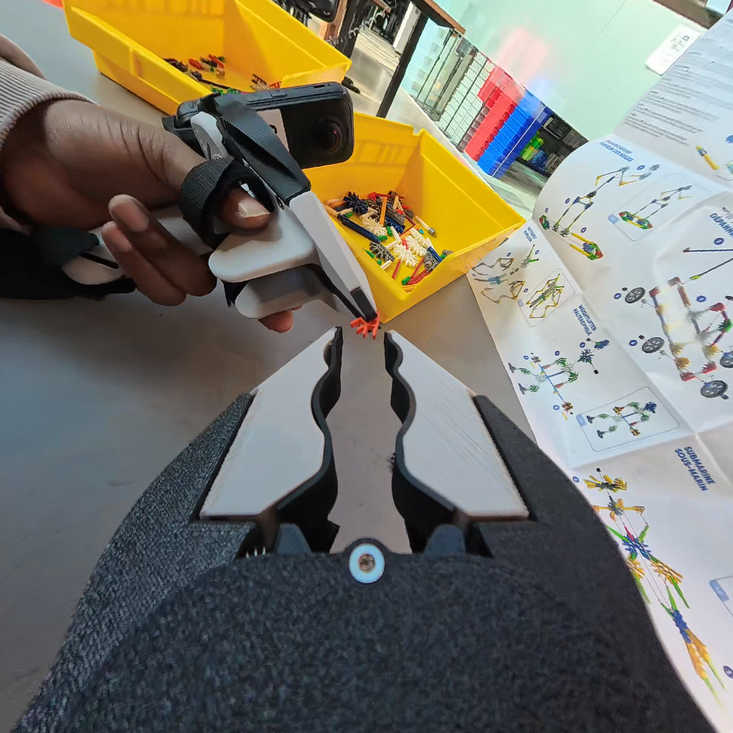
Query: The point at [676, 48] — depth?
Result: about 278.4 cm
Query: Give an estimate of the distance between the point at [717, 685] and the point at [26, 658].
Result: about 40.9 cm
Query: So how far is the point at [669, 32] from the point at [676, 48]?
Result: about 16.1 cm
